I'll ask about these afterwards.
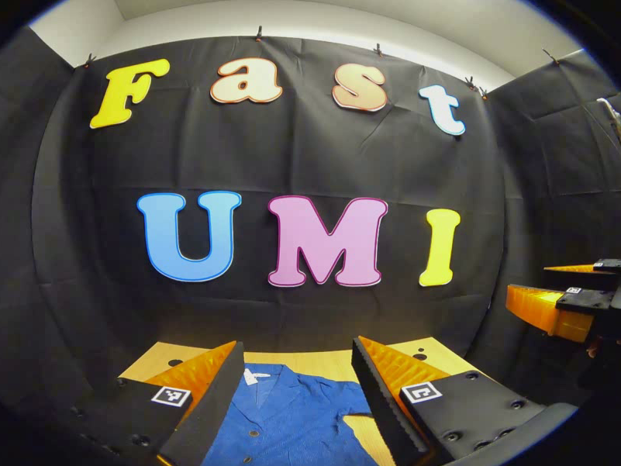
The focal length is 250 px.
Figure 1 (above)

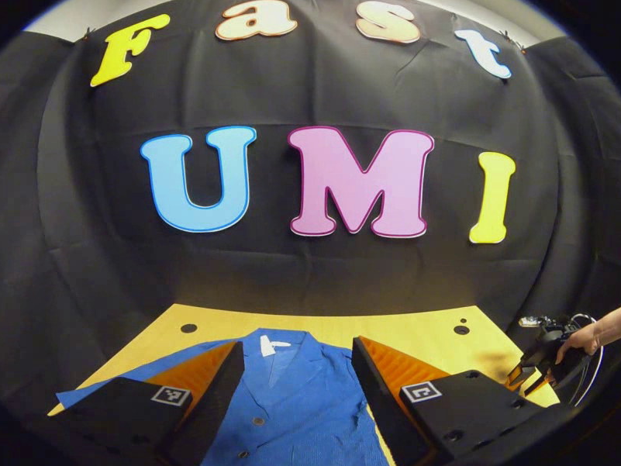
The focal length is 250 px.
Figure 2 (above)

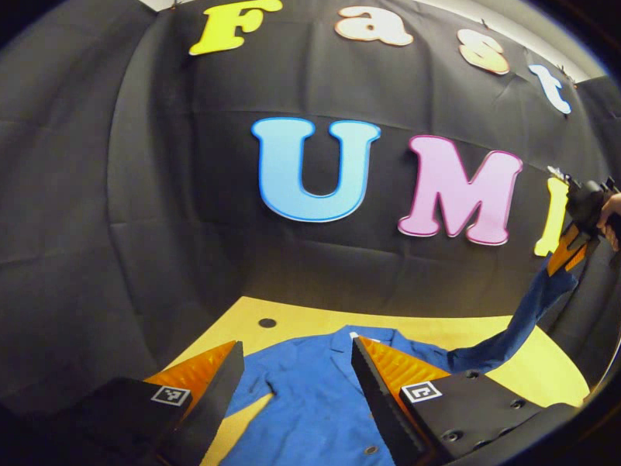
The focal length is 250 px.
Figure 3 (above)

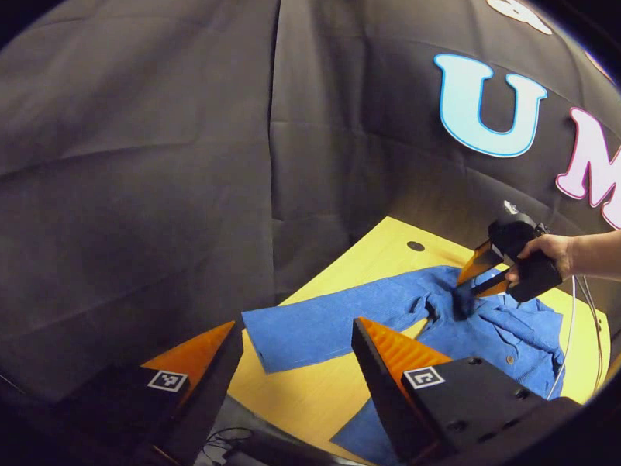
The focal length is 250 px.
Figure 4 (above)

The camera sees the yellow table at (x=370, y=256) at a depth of 0.59 metres.
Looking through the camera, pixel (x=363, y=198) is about 0.80 metres away.
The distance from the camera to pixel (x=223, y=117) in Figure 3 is 0.62 metres.
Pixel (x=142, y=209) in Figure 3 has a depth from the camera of 0.62 metres.
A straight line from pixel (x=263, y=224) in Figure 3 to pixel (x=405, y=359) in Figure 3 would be 0.63 metres long.
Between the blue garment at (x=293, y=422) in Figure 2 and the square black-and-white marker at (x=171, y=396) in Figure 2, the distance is 0.45 metres.
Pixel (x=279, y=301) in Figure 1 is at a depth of 0.76 metres.
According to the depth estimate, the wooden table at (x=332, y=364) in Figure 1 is 0.71 metres from the camera.
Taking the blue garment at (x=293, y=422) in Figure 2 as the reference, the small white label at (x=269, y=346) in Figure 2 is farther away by 0.25 metres.
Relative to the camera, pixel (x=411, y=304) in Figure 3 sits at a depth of 0.72 metres.
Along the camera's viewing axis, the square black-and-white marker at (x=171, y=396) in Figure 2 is 0.06 metres out.
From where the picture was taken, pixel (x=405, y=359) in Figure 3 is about 0.11 metres away.
